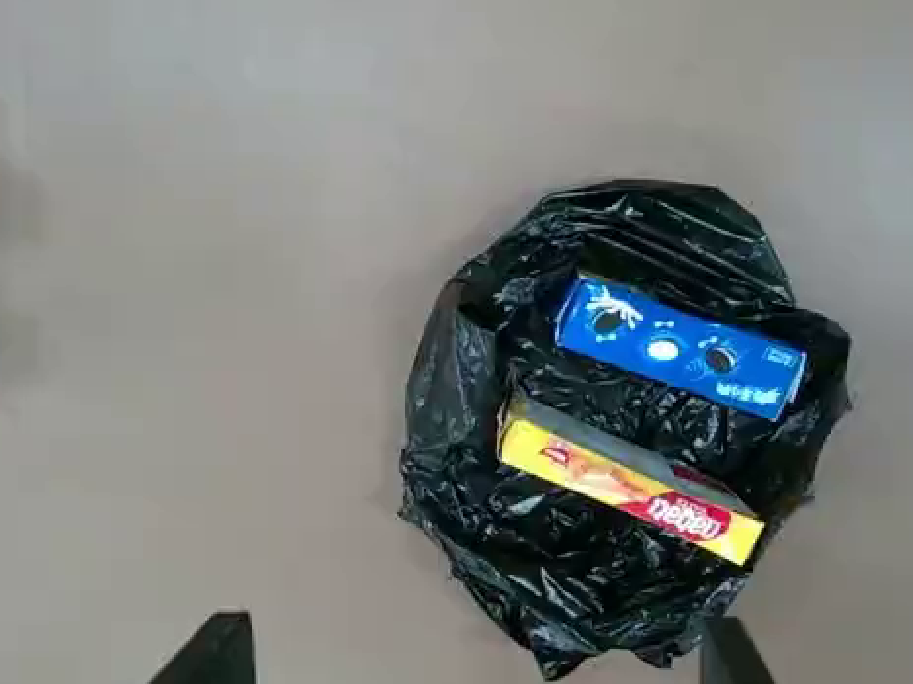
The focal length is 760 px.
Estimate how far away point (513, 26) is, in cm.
53.3
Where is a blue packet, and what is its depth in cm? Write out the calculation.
Pixel: (610, 323)
Edge pixels: (562, 305), (795, 390)
Size in the image = sqrt((795 - 562)^2 + (390 - 305)^2) = 248 px
True size: about 18.2 cm
Distance = focal length * true size / size in the image = 760 * 18.2 / 248 = 55.8 cm
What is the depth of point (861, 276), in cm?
59.2
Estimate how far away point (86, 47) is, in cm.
52.7
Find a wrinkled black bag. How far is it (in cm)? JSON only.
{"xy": [577, 577], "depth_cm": 62.0}
